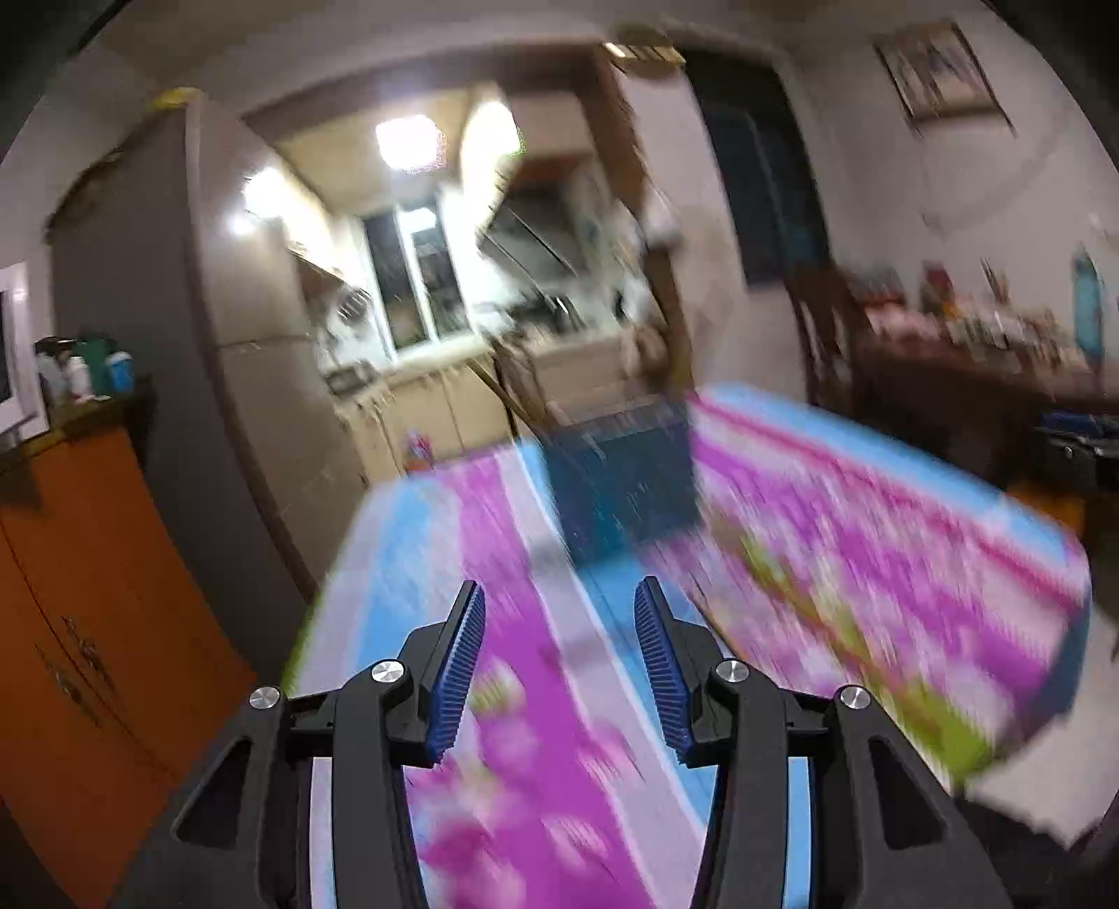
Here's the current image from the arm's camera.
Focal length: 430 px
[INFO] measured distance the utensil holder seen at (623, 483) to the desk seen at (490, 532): 8.4 in
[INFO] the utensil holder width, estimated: 5.5 in
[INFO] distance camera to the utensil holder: 15.4 in
